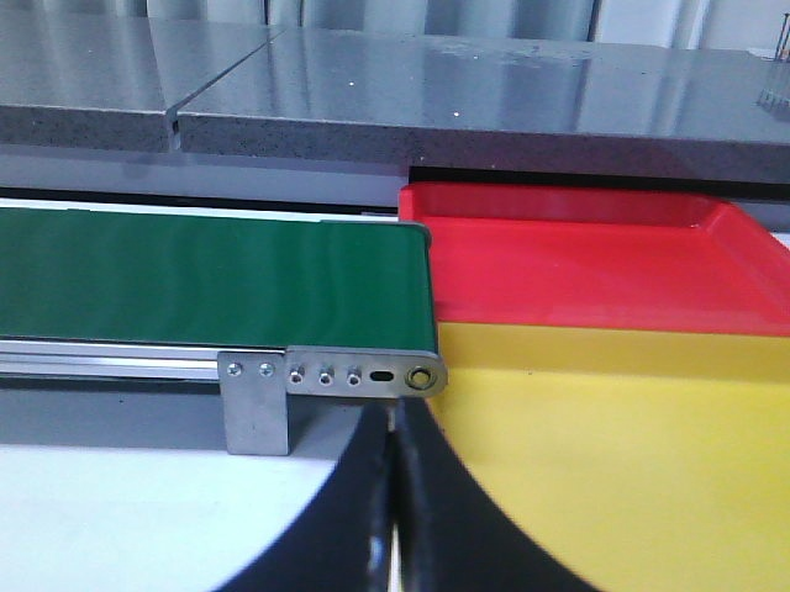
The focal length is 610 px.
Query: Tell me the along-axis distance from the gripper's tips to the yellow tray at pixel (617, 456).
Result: About 18.6cm.
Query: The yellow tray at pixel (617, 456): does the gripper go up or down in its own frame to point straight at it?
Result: Go down.
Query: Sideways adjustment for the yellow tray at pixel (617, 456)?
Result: About 12.1cm right.
